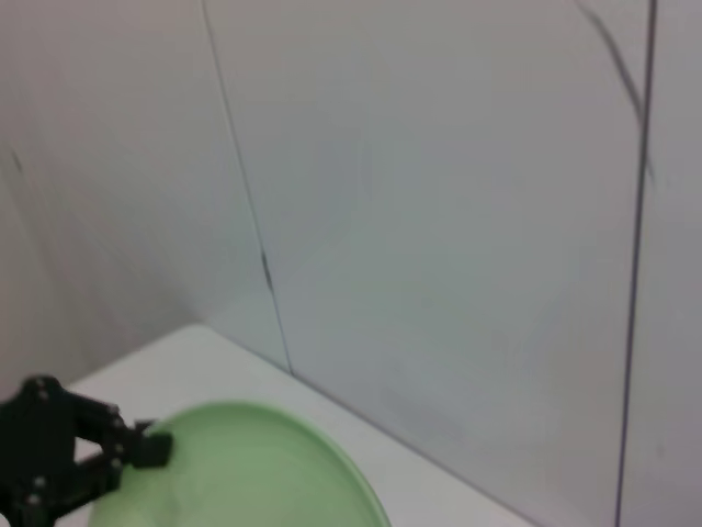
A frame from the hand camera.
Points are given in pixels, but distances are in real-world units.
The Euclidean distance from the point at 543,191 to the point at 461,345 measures 5.7in.
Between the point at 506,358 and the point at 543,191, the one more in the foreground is the point at 543,191.
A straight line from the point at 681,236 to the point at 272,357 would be 18.2in long.
